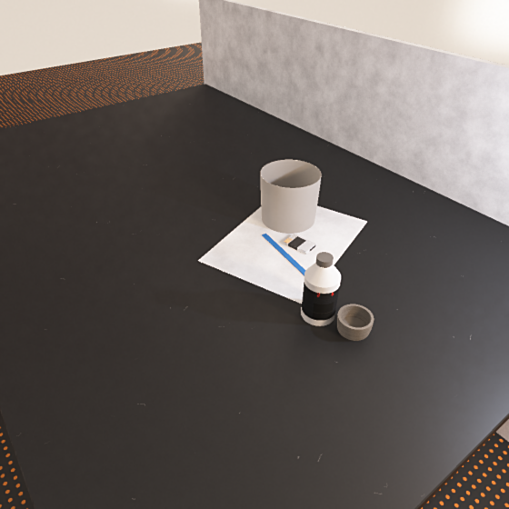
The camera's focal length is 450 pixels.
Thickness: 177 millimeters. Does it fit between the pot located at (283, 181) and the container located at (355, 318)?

Yep

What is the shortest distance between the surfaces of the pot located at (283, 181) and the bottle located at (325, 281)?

237 millimeters

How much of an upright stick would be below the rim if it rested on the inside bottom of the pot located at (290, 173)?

119 millimeters

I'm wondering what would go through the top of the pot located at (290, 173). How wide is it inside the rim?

143 millimeters

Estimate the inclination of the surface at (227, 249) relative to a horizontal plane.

0°

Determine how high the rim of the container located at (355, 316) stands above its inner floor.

28 millimeters

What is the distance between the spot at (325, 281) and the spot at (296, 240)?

277 millimeters

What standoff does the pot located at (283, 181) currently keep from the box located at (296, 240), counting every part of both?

11 millimeters

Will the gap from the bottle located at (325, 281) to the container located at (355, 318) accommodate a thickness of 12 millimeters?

Nope

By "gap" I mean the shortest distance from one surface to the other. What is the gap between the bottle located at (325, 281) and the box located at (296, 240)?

154 millimeters

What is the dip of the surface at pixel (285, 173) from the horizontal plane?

88°

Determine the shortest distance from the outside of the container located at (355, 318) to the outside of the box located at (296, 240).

204 millimeters

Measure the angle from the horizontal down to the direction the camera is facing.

38°

